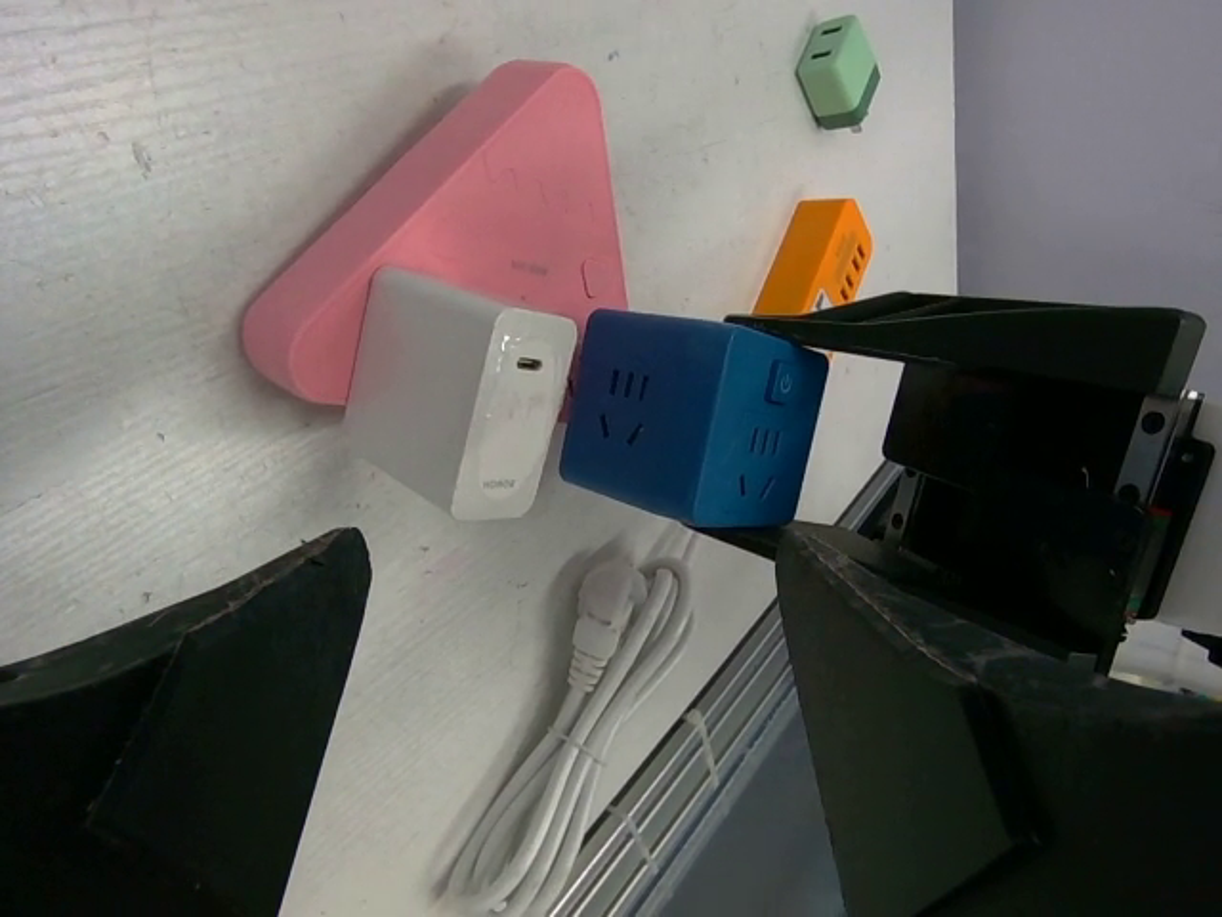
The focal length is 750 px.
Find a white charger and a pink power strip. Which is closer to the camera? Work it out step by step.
White charger: at (455, 396), depth ≈ 18.4 cm
Pink power strip: at (499, 205), depth ≈ 23.0 cm
Compare the depths: 18.4 < 23.0
Answer: white charger
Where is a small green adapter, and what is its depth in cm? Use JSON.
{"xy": [837, 67], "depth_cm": 40.6}
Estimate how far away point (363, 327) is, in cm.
20.6
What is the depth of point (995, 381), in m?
0.236
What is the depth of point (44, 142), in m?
0.178
